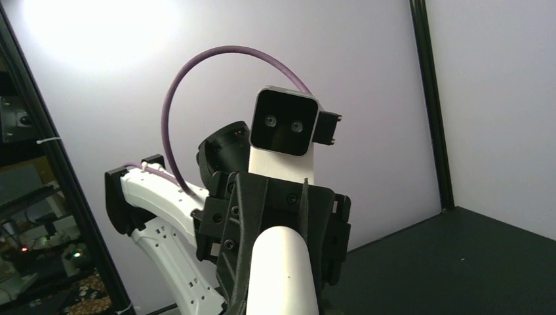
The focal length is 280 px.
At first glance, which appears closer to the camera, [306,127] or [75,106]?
[306,127]

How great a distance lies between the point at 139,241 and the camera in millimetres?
458

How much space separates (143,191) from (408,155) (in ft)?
2.58

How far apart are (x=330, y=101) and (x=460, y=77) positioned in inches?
14.03

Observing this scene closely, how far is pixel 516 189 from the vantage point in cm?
71.4

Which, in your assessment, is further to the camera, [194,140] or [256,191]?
[194,140]

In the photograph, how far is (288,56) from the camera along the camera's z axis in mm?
765

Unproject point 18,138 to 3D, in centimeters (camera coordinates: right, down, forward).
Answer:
(-64.8, -5.0, 70.8)

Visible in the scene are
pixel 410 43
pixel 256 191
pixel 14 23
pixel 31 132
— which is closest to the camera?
pixel 256 191

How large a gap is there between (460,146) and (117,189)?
0.90 meters

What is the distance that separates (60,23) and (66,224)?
51.1 cm

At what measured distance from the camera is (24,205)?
2.589ft

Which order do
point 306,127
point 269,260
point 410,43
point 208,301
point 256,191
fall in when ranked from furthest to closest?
point 410,43 → point 208,301 → point 306,127 → point 256,191 → point 269,260

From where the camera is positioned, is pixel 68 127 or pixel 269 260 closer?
pixel 269 260

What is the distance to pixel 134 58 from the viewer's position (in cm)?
68.0

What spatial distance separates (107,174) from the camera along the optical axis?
429 mm

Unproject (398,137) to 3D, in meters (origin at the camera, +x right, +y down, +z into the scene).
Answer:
(0.385, -0.065, 0.883)

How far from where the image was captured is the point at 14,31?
0.62m

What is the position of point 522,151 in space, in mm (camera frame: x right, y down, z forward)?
(595, -16, 675)

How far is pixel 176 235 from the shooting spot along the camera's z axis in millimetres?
485

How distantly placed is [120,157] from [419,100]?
872 millimetres

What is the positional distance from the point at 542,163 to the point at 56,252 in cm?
160.5

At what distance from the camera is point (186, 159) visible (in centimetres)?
73.8
